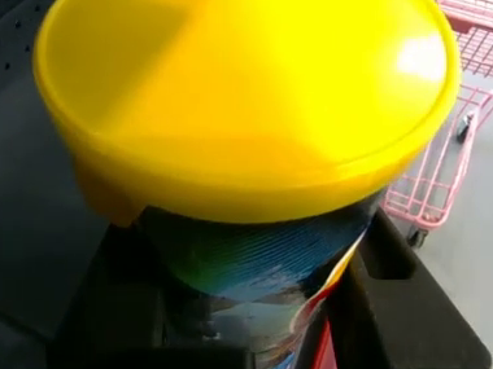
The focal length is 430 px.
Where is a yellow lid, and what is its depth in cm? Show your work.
Position in the image: (249, 74)
Opposite edges: (35, 75), (458, 75)
Apparent size = 458 − 35 = 423 px
Physical size ≈ 6.5 cm
Depth = focal length × physical size / apparent size = 430 × 6.5 / 423 = 6.6 cm
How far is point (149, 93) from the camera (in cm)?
6.3
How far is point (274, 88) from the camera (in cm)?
6.3
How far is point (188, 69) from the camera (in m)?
0.065
